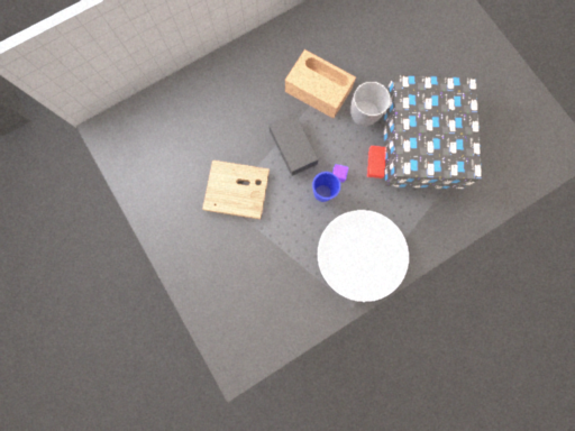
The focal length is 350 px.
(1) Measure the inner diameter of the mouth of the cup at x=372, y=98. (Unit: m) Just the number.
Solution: 0.085
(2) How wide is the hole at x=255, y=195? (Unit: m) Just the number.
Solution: 0.027
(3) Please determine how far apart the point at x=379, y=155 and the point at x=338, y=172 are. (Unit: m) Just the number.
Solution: 0.114
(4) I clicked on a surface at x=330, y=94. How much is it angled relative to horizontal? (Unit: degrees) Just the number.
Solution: 0
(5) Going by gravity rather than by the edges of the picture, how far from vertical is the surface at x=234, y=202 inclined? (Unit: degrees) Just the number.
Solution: 90
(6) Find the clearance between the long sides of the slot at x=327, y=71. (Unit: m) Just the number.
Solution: 0.032
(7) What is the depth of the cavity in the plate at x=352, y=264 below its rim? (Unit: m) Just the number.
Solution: 0.026
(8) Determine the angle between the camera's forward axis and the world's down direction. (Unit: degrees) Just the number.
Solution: 10
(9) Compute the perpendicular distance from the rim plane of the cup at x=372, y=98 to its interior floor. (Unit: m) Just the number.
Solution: 0.078
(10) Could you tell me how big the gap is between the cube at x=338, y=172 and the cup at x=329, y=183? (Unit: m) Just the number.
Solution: 0.015
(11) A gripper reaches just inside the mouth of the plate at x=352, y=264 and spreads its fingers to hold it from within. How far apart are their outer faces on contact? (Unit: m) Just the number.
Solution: 0.208
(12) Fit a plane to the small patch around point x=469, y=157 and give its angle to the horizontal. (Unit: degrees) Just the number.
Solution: 0
